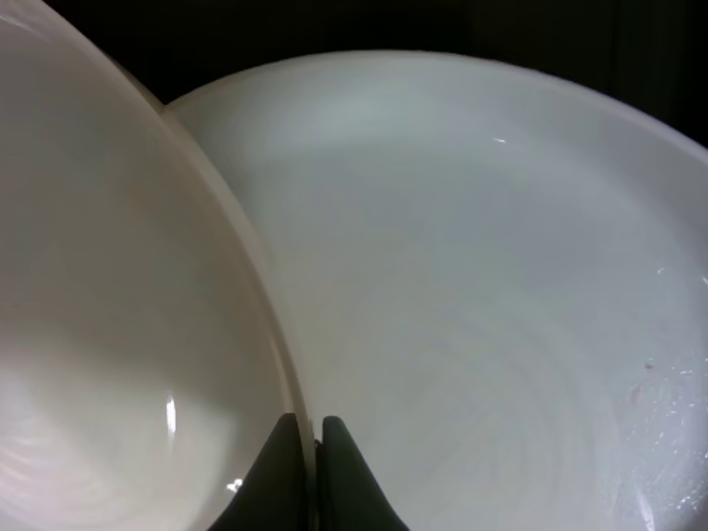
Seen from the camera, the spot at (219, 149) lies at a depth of 0.10 metres.
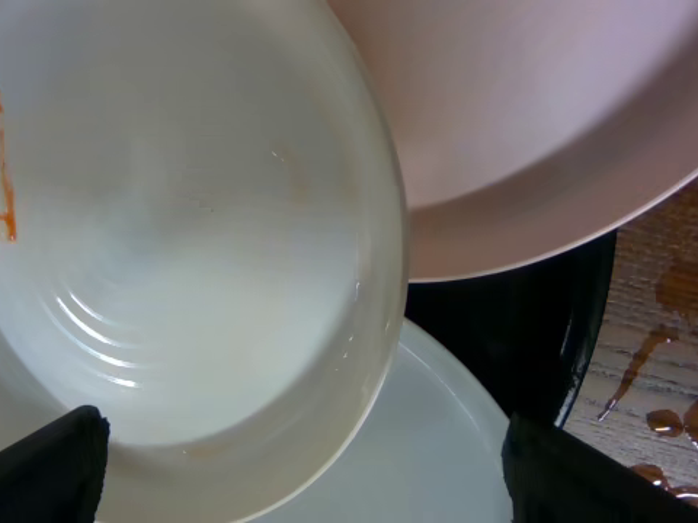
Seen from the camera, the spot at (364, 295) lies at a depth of 0.13 metres.
